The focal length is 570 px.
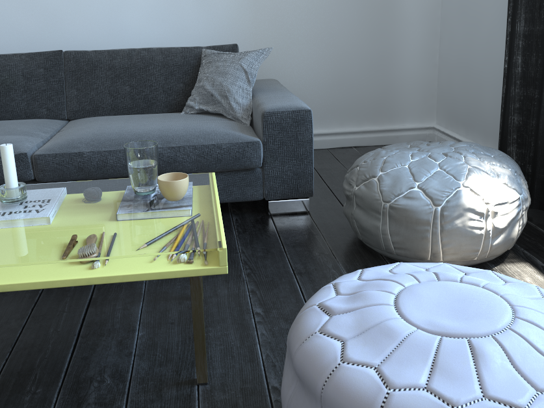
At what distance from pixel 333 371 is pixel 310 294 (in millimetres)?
936

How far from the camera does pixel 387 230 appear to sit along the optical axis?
2033 millimetres

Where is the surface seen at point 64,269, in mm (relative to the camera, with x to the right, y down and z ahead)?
(-475, 148, 1308)

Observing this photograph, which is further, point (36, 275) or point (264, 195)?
point (264, 195)

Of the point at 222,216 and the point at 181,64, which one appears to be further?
the point at 181,64

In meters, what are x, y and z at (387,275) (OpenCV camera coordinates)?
(0.24, 0.15, 1.22)

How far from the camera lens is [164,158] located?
2.37m

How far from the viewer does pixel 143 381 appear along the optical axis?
1502 mm

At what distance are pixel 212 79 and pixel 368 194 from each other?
116 cm

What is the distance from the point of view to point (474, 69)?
318 centimetres

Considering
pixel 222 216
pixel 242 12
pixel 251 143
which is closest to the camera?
pixel 251 143

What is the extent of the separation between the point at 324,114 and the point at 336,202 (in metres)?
1.06

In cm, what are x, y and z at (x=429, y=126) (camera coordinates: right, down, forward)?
(102, -51, 374)

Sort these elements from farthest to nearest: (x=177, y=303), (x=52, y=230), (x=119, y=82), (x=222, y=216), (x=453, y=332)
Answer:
1. (x=52, y=230)
2. (x=119, y=82)
3. (x=222, y=216)
4. (x=177, y=303)
5. (x=453, y=332)

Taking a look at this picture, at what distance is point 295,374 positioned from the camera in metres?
1.10

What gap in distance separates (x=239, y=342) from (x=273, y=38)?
2265mm

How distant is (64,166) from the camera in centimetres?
233

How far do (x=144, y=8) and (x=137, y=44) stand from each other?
0.21 metres

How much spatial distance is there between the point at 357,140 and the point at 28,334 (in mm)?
2498

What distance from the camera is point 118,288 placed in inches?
77.5

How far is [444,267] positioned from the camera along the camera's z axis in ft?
4.23

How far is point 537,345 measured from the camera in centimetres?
98

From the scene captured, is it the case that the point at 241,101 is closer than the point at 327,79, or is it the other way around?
the point at 241,101
